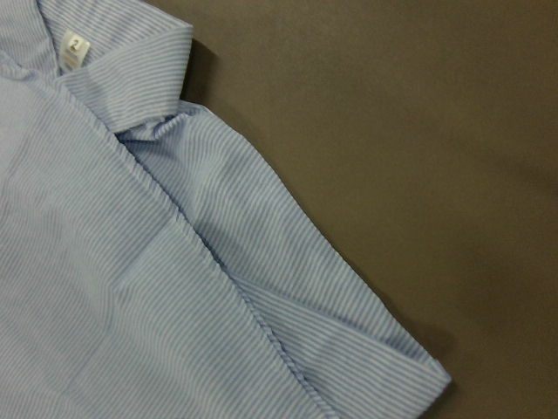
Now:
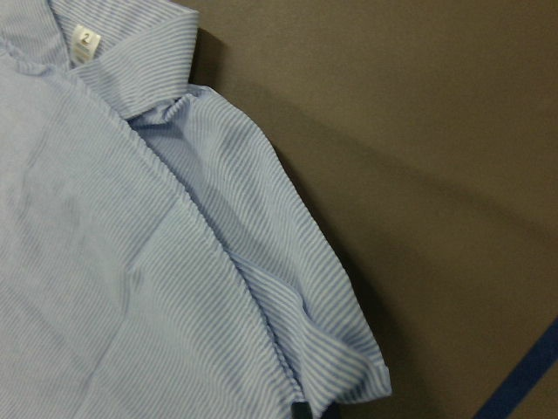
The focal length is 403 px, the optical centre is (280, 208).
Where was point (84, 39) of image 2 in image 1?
[73, 46]
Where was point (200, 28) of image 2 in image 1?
[194, 41]
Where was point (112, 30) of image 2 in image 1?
[102, 39]
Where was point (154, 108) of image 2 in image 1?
[143, 124]
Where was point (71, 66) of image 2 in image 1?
[59, 73]
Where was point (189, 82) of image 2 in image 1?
[181, 99]
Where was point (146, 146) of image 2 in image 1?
[136, 161]
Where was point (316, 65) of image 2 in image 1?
[312, 89]
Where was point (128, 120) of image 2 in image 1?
[116, 133]
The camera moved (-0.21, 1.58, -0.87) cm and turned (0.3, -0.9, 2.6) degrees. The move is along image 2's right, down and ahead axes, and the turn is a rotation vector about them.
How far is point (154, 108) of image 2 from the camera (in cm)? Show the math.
Same point in image 1: (143, 124)
Lens distortion: small
Without the rotation = (143, 124) rotated by (-0.3, 0.9, -2.6) degrees = (147, 133)
Disparity in y = 133 - 108 = 25 px
Pixels from centre = 133 - 208 = -75 px
Depth = (focal length · move down - pixels from centre · move ahead) / disparity = (403 · 1.58 - (-75) · (-0.87)) / 25 = (636.74 - 65.25) / 25 = 571.49 / 25 = 22.9 cm
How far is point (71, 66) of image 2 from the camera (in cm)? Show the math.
Same point in image 1: (59, 73)
Lens distortion: small
Without the rotation = (59, 73) rotated by (-0.3, 0.9, -2.6) degrees = (62, 86)
Disparity in y = 86 - 66 = 20 px
Pixels from centre = 86 - 208 = -122 px
Depth = (focal length · move down - pixels from centre · move ahead) / disparity = (403 · 1.58 - (-122) · (-0.87)) / 20 = (636.74 - 106.14) / 20 = 530.6 / 20 = 26.5 cm
